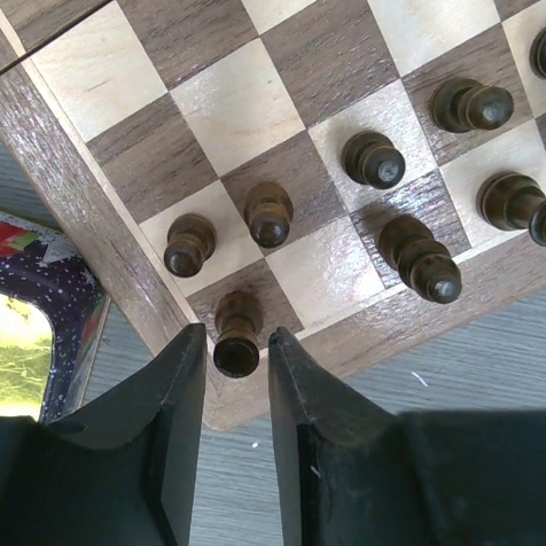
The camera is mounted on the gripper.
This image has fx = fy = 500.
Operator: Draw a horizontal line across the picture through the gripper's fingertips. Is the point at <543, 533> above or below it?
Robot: In the picture, the point at <543, 533> is below the gripper's fingertips.
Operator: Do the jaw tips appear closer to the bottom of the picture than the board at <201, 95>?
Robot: Yes.
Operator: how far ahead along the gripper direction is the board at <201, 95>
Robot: Roughly 0.053 m ahead of the tips.
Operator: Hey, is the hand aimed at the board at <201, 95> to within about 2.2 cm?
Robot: no
